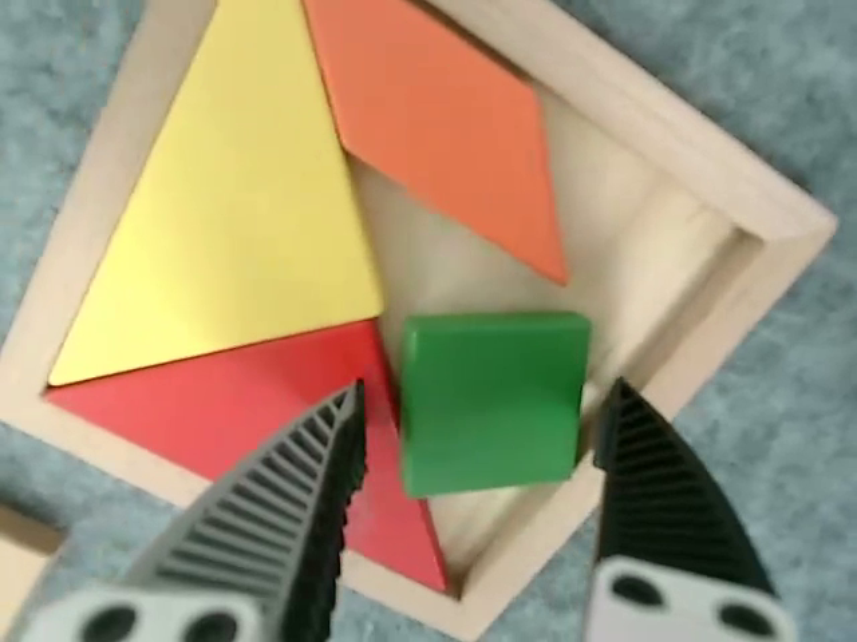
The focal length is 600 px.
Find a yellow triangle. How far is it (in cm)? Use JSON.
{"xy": [240, 228], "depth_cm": 11.0}
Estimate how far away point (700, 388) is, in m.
0.132
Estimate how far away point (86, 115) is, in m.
0.112
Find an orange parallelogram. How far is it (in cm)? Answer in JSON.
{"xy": [442, 134], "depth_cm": 10.4}
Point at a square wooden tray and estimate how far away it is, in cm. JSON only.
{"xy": [695, 174], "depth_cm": 10.8}
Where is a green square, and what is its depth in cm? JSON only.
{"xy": [493, 399], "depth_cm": 11.8}
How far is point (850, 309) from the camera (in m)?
0.126
